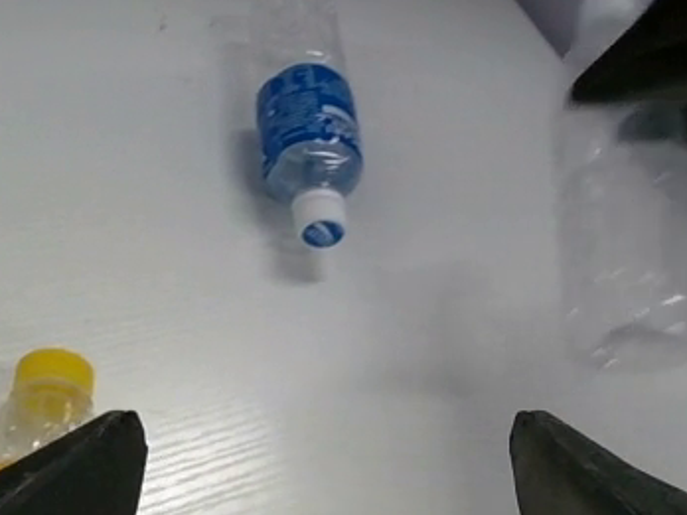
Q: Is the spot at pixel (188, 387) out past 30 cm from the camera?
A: yes
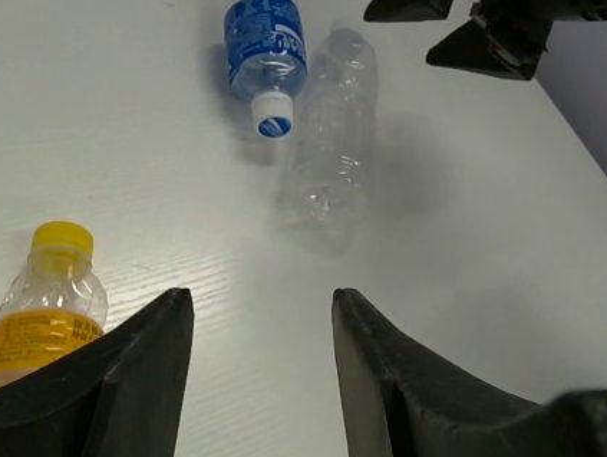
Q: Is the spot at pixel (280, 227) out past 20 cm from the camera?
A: yes
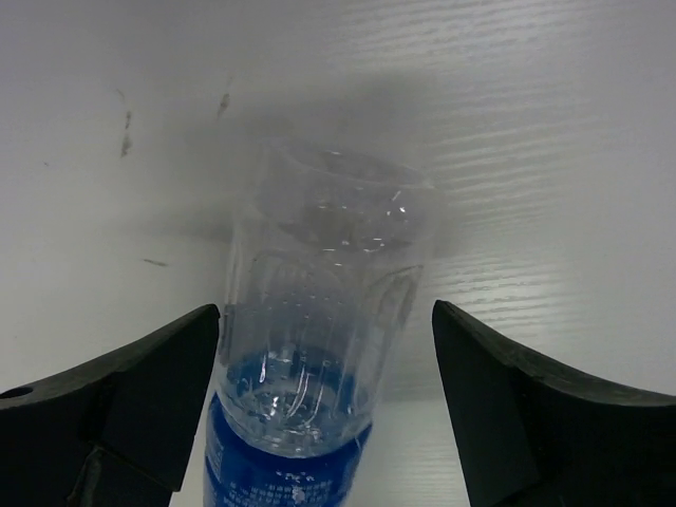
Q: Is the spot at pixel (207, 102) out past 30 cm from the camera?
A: no
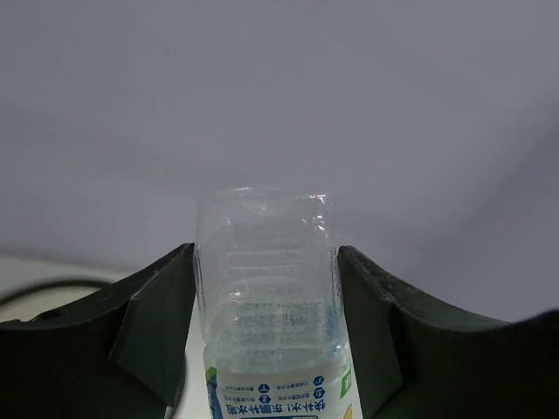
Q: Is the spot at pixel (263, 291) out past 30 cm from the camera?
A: no
